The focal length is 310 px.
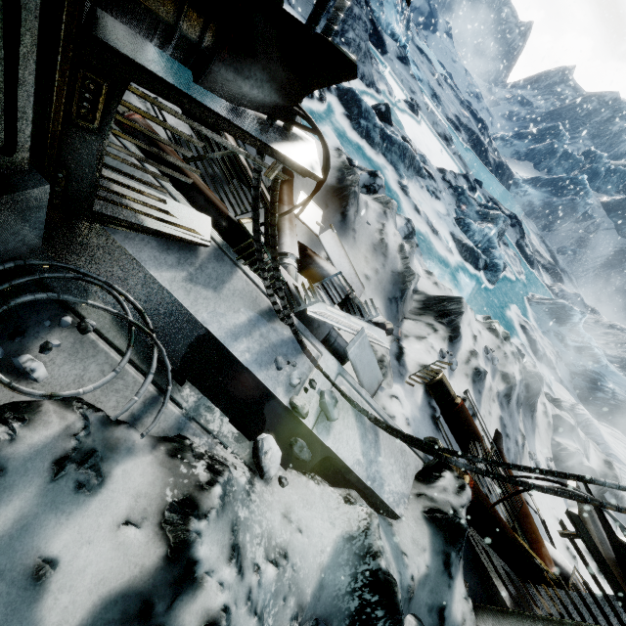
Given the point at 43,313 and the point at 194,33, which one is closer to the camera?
the point at 194,33

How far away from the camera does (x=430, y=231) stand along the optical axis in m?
9.24

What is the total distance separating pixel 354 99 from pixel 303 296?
29.2 feet

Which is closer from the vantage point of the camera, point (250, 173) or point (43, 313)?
point (43, 313)

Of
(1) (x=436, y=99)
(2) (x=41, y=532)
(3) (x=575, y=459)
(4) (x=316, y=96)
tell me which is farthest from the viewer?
(1) (x=436, y=99)

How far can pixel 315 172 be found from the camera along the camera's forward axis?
5.03 ft

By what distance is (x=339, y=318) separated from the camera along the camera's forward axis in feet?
8.37

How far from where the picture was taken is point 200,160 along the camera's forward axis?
2.48 m

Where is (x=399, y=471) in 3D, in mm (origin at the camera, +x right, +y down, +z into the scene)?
(641, 1176, 2316)

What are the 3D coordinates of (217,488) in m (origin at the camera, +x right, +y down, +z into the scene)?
(-0.38, 0.69, 1.24)

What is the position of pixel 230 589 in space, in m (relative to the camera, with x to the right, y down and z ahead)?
(-0.29, 0.97, 1.10)

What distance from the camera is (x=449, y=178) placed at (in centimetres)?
1327

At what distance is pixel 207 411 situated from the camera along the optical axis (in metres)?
1.59

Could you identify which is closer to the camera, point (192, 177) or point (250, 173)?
point (192, 177)

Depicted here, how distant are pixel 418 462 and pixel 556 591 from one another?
1130mm

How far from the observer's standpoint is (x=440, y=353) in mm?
3971

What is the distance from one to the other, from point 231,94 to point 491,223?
13.4 meters

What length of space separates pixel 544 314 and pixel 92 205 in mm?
16675

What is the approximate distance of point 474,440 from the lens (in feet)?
10.7

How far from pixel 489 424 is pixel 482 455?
902 millimetres

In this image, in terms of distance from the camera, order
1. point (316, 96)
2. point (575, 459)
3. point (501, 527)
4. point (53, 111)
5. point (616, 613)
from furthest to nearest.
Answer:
point (316, 96) → point (575, 459) → point (501, 527) → point (616, 613) → point (53, 111)

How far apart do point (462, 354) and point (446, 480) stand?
2.24 metres

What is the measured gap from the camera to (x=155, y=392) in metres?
1.47
